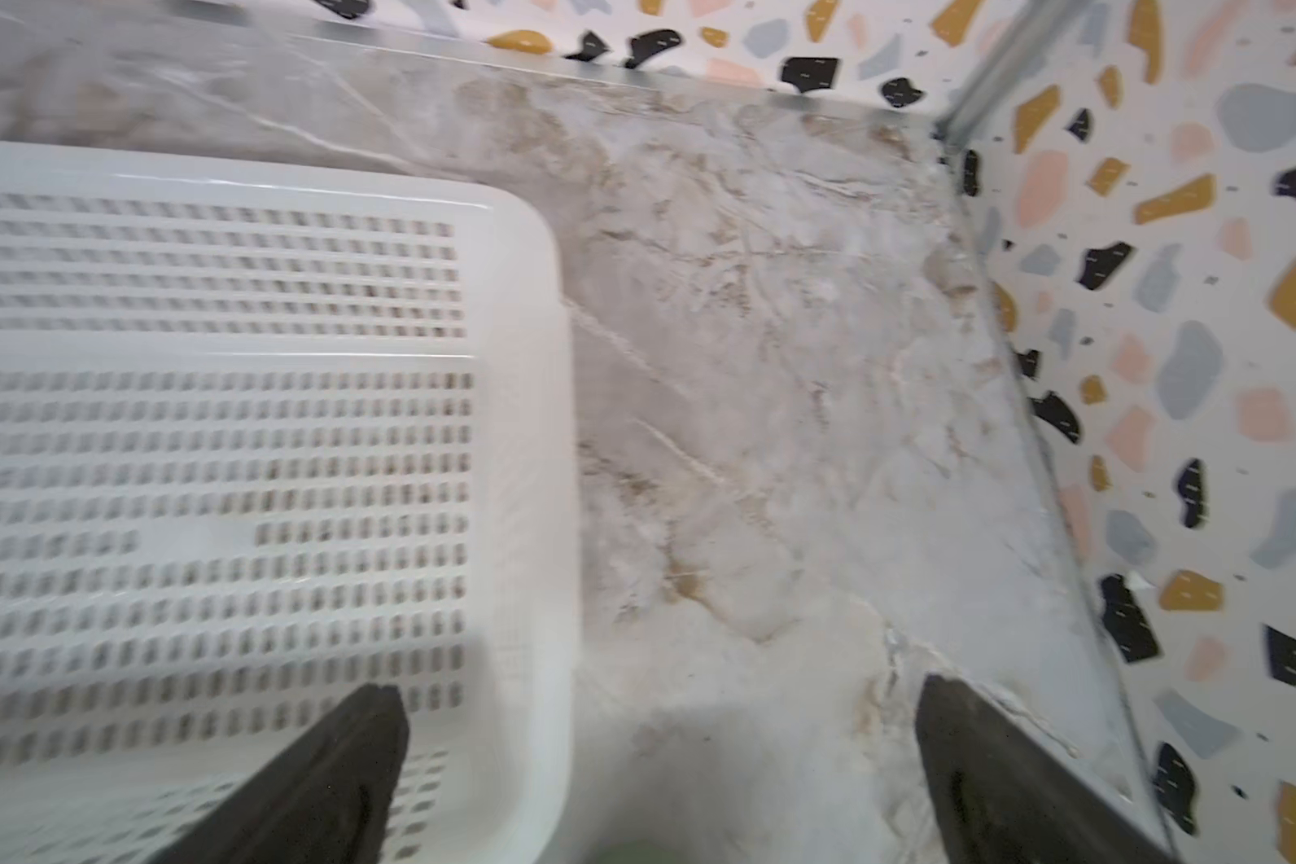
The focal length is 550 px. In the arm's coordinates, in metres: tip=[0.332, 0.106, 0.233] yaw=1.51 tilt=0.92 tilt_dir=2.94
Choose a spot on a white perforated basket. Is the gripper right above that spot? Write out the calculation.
White perforated basket: at (238, 484)
Going straight down, the gripper lands at: (591, 686)
Gap right in the picture ≈ -0.189 m
Gap up in the picture ≈ 0.087 m
Picture right, in the arm's axes = (cos(yaw), sin(yaw)) = (cos(1.51), sin(1.51)) = (0.061, 0.998)
Picture up, in the arm's axes = (-sin(yaw), cos(yaw)) = (-0.998, 0.061)
Move = gap right × picture right + gap up × picture up = -0.189 × (0.061, 0.998) + 0.087 × (-0.998, 0.061) = (-0.098, -0.183) m
Target = tip + move = (0.332, 0.106) + (-0.098, -0.183) = (0.234, -0.077) m
Distance to move = √((-0.098)² + (-0.183)²) = 0.208 m
Lined up (within 0.02 m)? 0.208 ≥ 0.02, so no
